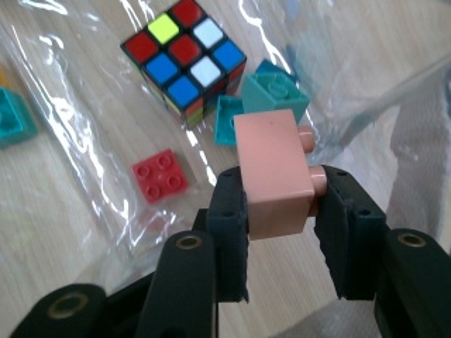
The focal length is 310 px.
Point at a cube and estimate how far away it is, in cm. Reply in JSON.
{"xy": [188, 59], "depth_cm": 18.9}
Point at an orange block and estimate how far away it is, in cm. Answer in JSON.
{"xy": [283, 185], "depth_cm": 8.6}
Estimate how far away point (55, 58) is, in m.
0.230
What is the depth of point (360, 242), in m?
0.073
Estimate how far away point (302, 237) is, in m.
0.252
